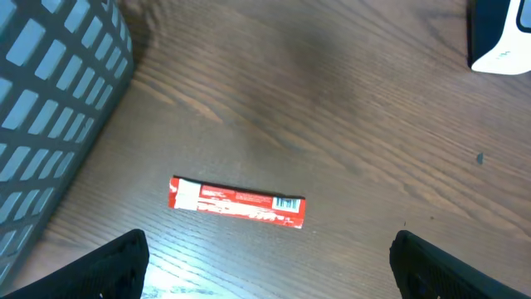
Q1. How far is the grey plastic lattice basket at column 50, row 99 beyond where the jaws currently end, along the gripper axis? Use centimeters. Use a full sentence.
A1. Measured along the approach axis, the fingertips are short of the grey plastic lattice basket at column 50, row 99 by 12.3 centimeters.

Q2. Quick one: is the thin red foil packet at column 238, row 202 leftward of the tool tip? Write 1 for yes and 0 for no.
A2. 1

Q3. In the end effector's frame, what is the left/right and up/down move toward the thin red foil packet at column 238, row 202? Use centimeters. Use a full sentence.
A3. The sideways and vertical offset from the gripper's axis to the thin red foil packet at column 238, row 202 is 3.4 centimeters left and 12.1 centimeters down.

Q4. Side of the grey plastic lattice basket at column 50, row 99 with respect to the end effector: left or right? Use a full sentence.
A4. Compared with the jaws, the grey plastic lattice basket at column 50, row 99 is off to the left.

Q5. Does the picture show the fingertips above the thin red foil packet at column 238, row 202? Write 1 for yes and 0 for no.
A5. 0.

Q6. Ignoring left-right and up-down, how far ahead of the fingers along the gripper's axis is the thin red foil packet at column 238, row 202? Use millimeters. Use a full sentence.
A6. Projected onto the approach axis, the distance from the fingertips to the thin red foil packet at column 238, row 202 comes to 186 millimeters.

